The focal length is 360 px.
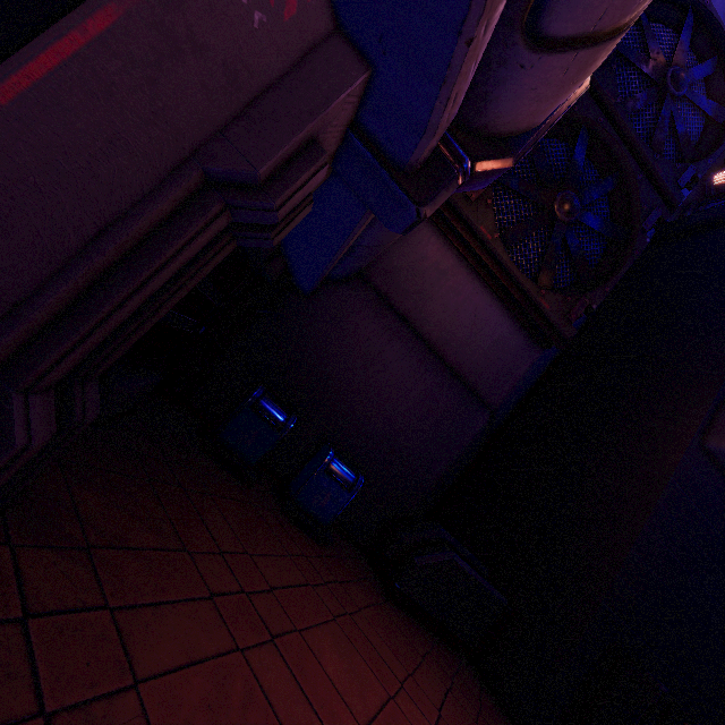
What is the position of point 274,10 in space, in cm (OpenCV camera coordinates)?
(-35, -140, 144)

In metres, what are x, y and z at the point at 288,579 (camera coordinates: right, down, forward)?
(-0.81, 2.38, 3.97)

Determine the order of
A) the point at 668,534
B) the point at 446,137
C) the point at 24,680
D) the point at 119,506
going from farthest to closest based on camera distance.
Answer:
the point at 668,534, the point at 119,506, the point at 446,137, the point at 24,680

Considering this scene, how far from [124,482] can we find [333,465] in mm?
3559

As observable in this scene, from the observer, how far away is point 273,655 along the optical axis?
2.78 metres

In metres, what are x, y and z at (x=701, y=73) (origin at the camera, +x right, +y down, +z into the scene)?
(8.07, -6.89, 8.62)

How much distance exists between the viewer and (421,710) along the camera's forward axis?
149 inches

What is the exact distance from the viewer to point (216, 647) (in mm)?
2424

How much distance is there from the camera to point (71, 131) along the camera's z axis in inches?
48.3

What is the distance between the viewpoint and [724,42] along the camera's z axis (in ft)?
27.9

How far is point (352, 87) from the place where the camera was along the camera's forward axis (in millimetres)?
1667

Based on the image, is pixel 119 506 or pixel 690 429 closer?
pixel 119 506

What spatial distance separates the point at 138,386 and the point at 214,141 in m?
3.16

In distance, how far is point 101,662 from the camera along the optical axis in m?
1.79

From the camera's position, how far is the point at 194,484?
4.16m

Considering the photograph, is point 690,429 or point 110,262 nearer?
point 110,262

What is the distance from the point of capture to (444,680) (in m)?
4.96

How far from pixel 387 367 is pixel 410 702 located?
16.7 ft

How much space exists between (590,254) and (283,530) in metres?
8.49

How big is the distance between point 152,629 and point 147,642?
0.10 m

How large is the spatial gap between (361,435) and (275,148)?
6.35 m

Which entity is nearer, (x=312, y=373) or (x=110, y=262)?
(x=110, y=262)

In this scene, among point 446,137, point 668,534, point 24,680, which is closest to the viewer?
point 24,680
